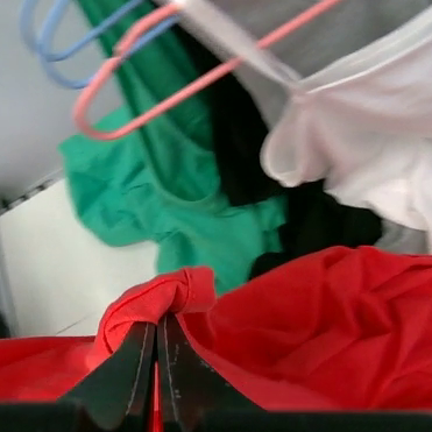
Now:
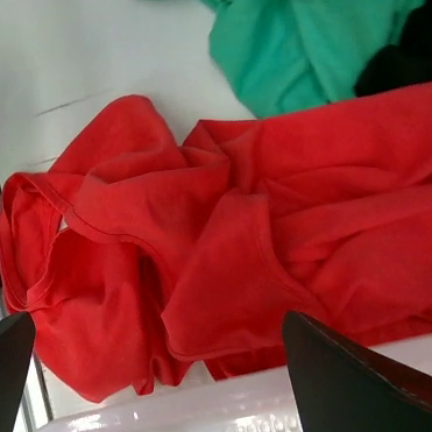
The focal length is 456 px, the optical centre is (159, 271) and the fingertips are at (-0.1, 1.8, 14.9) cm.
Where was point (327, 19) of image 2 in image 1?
[214, 247]
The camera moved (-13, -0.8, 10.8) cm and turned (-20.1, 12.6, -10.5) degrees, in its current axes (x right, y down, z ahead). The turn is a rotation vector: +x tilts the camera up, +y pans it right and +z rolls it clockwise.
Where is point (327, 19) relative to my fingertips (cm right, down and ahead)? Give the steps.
Same point in image 1: (214, 247)
Lens distortion: small
Without the rotation = (214, 247) rotated by (20.1, -12.6, 10.5) degrees = (133, 79)
Parallax in x = 133 - 327 = -194 px
Pixels from centre = 133 - 159 = -26 px
Depth = (focal length * move right - pixels from centre * move ahead) / parallax = (456 * (-13) - (-26) * 10.8) / (-194) = (-5928 - (-280.8)) / (-194) = -5647.2 / (-194) = 29.1 cm
Right of the camera: about 10.9 cm
Down from the camera: about -16.3 cm
From the fingertips = (right, down, depth) - fingertips = (10.9, -16.3, 29.1) - (-0.1, 1.8, 14.9) = (11.0, -18.1, 14.2) cm
If I closed now, would that point be between the fingertips? no
